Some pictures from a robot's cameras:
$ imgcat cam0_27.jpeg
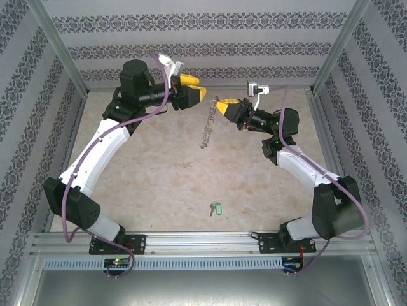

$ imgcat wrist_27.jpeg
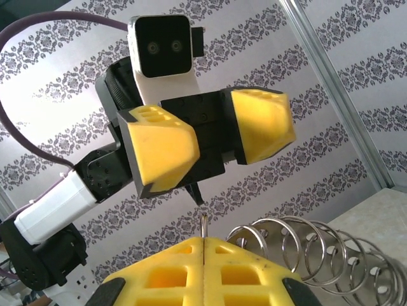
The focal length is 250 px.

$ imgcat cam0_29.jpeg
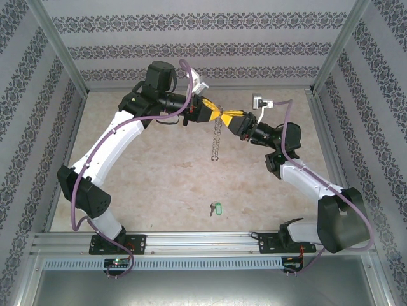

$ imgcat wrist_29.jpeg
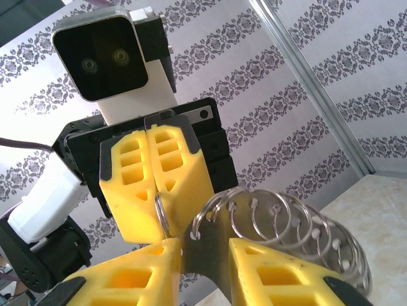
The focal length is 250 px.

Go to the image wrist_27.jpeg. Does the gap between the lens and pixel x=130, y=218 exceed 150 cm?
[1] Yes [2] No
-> [2]
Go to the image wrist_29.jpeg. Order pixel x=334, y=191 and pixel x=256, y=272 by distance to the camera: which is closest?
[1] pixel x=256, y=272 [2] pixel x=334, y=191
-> [1]
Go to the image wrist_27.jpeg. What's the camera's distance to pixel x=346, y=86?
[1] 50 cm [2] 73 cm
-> [2]
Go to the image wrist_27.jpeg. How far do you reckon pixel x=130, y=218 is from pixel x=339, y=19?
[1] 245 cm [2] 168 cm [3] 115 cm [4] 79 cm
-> [4]
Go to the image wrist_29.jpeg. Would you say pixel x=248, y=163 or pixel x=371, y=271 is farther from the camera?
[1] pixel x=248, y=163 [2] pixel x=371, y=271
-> [1]
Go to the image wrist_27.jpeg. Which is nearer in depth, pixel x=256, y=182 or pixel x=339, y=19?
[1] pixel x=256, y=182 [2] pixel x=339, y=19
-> [2]
